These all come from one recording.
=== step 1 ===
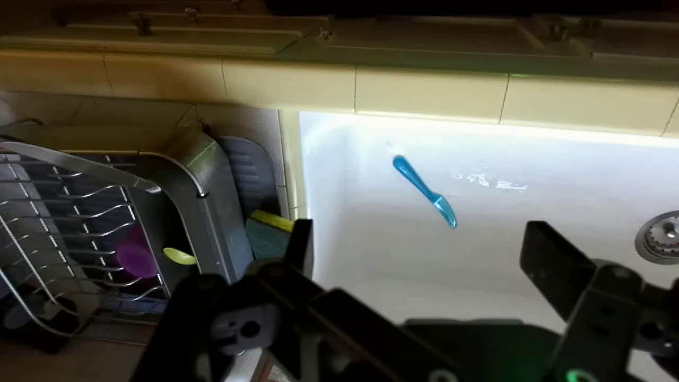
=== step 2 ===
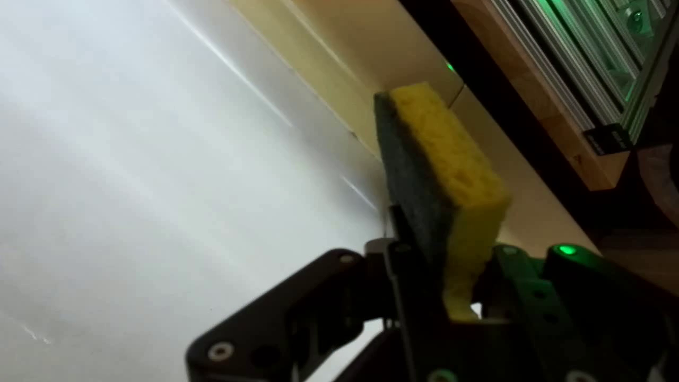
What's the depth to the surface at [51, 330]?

Depth: 260 mm.

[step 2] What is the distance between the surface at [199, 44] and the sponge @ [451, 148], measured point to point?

They're about 135 mm apart.

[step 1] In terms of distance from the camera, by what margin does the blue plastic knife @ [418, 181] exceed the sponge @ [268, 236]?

I'd say 192 mm.

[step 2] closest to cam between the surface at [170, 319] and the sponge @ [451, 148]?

I'd say the sponge @ [451, 148].

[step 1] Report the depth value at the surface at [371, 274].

Around 800 mm.

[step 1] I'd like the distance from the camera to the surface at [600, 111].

Approximately 380 mm.

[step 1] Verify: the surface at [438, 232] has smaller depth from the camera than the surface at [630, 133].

No.

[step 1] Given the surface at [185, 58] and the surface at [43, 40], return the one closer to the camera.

The surface at [185, 58] is in front.

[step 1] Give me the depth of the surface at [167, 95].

483 mm.

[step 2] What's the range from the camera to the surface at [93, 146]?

Somewhere near 272 mm.

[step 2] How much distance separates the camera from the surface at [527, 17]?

Roughly 391 mm from the viewpoint.

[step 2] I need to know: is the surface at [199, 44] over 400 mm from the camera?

No.

